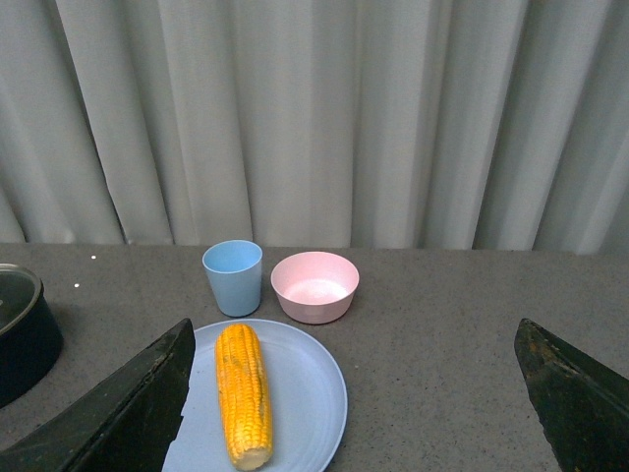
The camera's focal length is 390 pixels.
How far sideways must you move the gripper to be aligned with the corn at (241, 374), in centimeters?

From here, 8.2cm left.

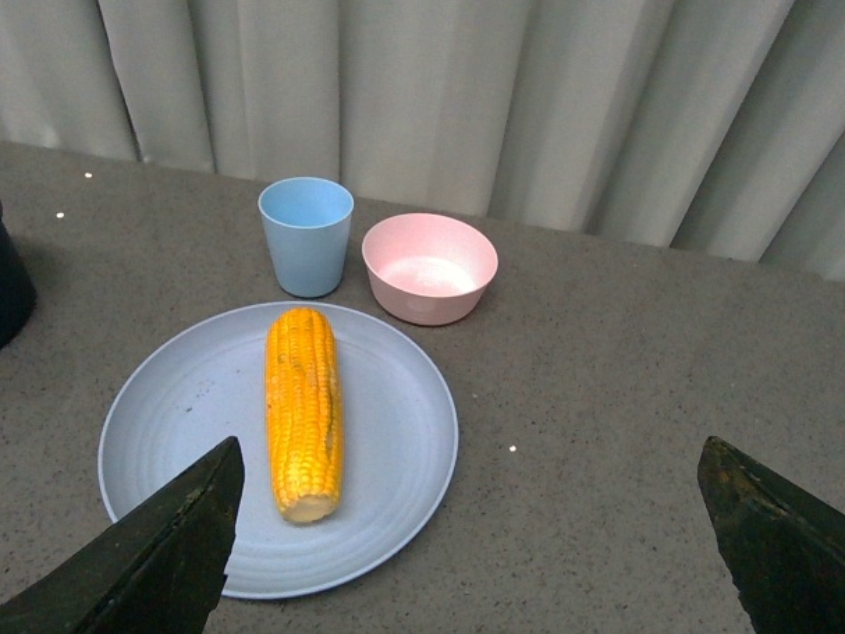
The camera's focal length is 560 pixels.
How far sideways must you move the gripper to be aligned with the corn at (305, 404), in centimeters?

From here, 7.8cm left.

